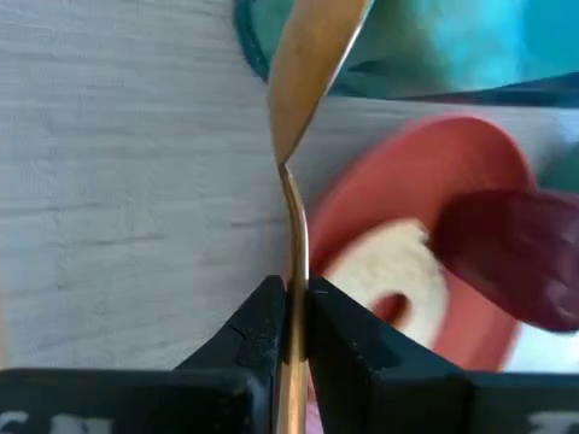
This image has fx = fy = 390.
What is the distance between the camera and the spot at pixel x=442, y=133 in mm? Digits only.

198

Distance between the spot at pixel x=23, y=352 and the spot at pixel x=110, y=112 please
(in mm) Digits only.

91

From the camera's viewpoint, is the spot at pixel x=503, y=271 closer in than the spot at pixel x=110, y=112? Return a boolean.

false

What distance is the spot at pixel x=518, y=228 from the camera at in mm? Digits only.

194

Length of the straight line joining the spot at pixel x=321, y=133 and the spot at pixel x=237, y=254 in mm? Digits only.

69

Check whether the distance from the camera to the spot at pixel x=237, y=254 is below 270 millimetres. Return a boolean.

true

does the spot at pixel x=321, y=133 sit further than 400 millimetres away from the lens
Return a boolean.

false

